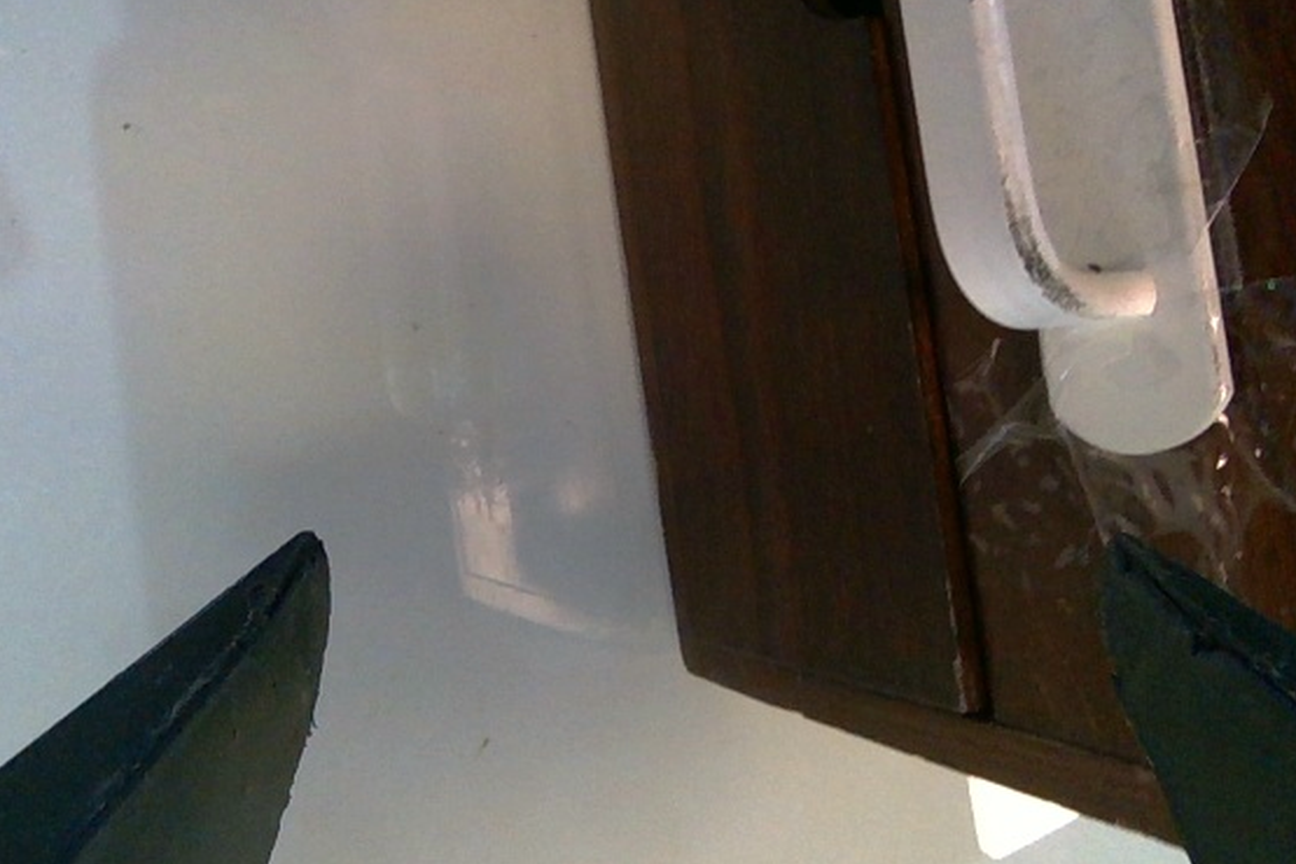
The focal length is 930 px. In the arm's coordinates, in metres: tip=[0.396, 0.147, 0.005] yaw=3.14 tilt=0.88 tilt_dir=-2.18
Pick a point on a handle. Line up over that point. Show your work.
Handle: pixel (1051, 66)
Going straight down, the gripper lands at: (291, 525)
Error right in the picture ≈ 0.064 m
Error up in the picture ≈ 0.074 m
Picture right, in the arm's axes = (cos(yaw), sin(yaw)) = (cos(3.14), sin(3.14)) = (-1.000, 0.002)
Picture up, in the arm's axes = (-sin(yaw), cos(yaw)) = (-0.002, -1.000)
Move = error right × picture right + error up × picture up = 0.064 × (-1.000, 0.002) + 0.074 × (-0.002, -1.000) = (-0.064, -0.074) m
Goal = tip + move = (0.396, 0.147) + (-0.064, -0.074) = (0.332, 0.073) m
Length of the move = √((-0.064)² + (-0.074)²) = 0.098 m
Lined up to begin with (within 0.02 m)? 0.098 ≥ 0.02, so no
